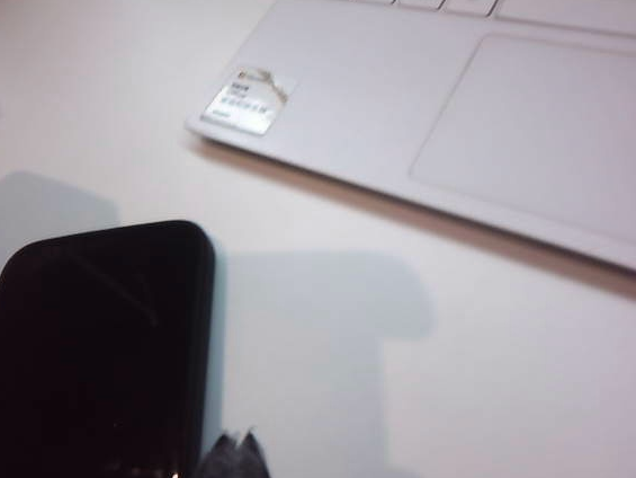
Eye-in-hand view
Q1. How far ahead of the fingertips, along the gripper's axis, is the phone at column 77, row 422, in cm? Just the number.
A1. 3.6

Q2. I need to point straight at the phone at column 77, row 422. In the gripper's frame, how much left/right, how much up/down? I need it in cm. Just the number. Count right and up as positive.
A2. (-5.1, -3.9)

